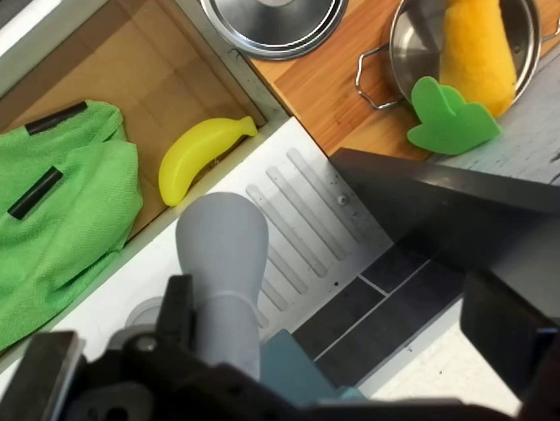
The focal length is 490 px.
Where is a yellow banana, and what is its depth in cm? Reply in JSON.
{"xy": [200, 155], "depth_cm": 40.8}
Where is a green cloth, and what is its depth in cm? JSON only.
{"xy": [65, 215], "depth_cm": 37.6}
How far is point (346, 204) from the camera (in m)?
0.35
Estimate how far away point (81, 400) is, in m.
0.10
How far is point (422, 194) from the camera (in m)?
0.21
